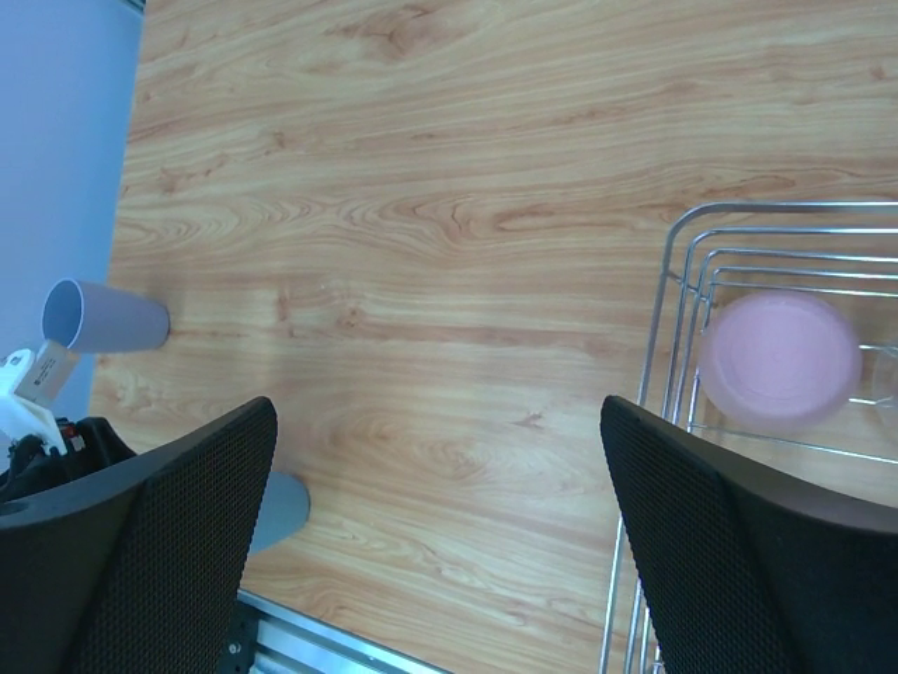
> How far past the fingertips, in the pointing direction, is the dish rack @ (x=834, y=252)? A rough figure will do. Tell me briefly.
Still 7 inches.
> what's the side-to-side gap from the fingers to the dish rack @ (x=834, y=252)
A rough figure will do. Answer in a sentence.
It's 10 inches right.
